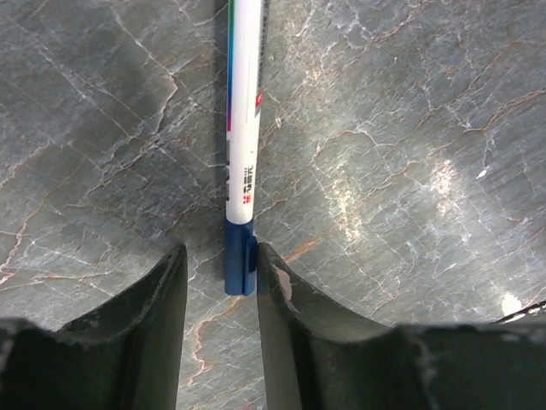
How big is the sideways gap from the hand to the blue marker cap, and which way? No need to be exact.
8 mm right.
